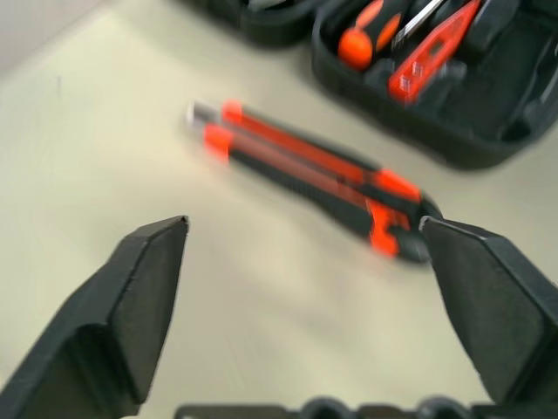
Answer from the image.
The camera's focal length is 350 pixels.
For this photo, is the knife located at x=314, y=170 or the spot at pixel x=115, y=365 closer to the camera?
spot at pixel x=115, y=365
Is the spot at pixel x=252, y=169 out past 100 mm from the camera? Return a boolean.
True
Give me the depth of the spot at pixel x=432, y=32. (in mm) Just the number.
206
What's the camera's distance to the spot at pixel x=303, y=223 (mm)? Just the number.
174
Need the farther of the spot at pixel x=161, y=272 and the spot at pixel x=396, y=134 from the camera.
spot at pixel x=396, y=134
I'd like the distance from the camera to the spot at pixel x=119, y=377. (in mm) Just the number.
65
